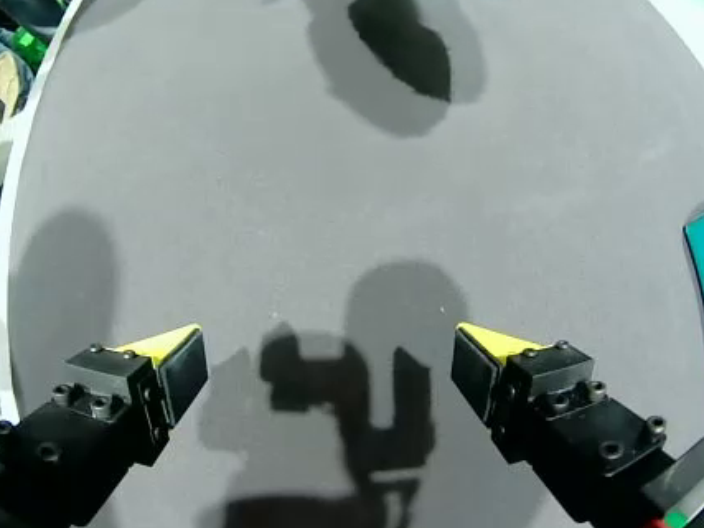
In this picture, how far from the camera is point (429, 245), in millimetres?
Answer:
215
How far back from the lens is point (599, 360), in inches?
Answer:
7.7
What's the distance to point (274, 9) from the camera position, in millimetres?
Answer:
268
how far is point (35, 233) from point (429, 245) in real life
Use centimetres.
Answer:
32.7
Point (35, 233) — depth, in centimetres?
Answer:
21.5
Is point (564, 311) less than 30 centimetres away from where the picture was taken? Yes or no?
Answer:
yes
